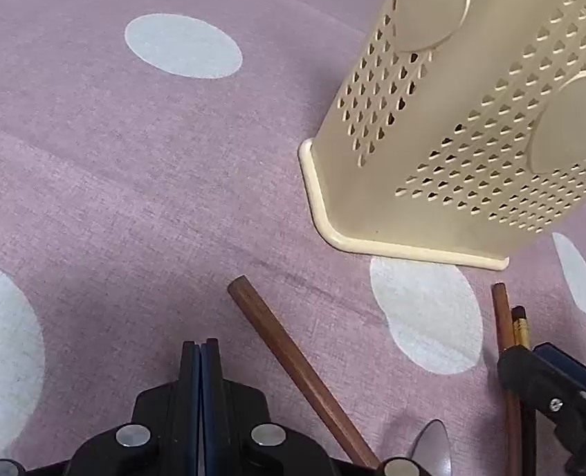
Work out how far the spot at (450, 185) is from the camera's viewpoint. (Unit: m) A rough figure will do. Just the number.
0.16

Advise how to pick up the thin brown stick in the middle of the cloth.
Grip it gently across its middle.

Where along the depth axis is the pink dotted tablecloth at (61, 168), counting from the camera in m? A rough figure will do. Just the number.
0.14

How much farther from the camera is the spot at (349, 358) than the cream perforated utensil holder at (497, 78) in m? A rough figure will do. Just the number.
0.04

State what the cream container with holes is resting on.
The cream container is on a cloth with large pale spots.

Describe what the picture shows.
A black gripper is above a mauve cloth with pale spots, where thin brown sticks lie near a cream perforated container.

